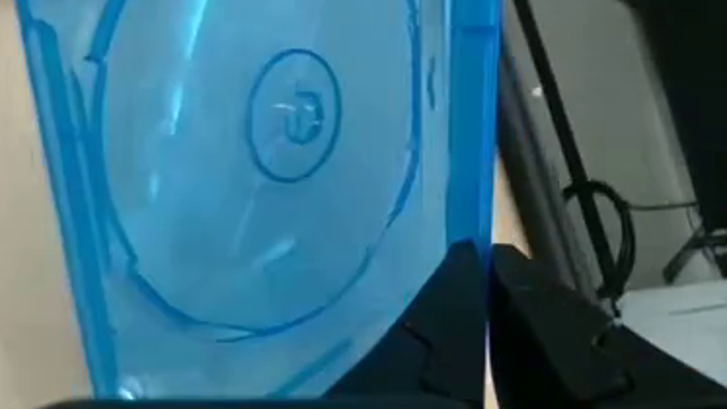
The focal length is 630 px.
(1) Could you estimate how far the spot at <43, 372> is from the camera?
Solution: It's 23.2 centimeters away.
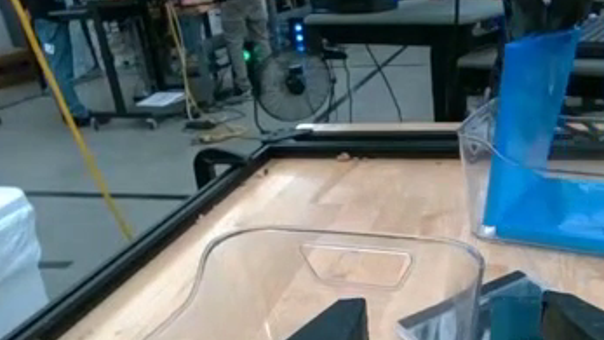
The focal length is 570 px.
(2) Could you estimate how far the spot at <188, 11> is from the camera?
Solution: It's 386.4 centimeters away.
